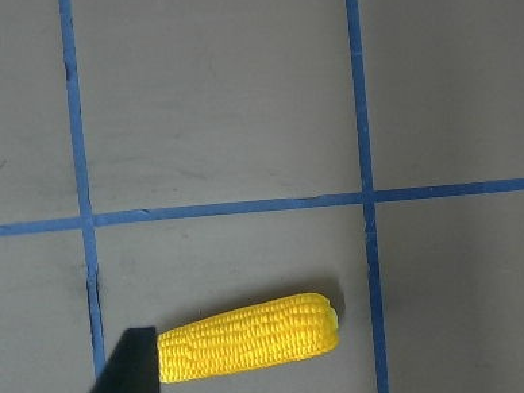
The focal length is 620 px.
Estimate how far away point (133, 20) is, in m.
0.528
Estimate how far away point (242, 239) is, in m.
0.533
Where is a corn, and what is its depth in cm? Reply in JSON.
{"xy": [289, 328], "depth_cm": 48.8}
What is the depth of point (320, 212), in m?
0.531
